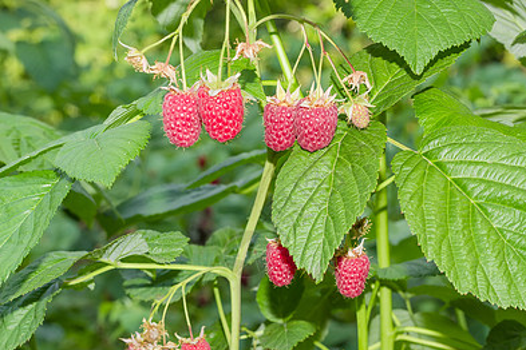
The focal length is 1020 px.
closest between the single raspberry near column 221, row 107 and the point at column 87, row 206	single raspberry near column 221, row 107
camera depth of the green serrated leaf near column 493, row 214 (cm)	43.9
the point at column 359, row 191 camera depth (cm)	43.0
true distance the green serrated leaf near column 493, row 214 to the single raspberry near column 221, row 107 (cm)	12.5
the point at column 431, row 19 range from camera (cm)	45.9
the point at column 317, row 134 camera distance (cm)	43.2
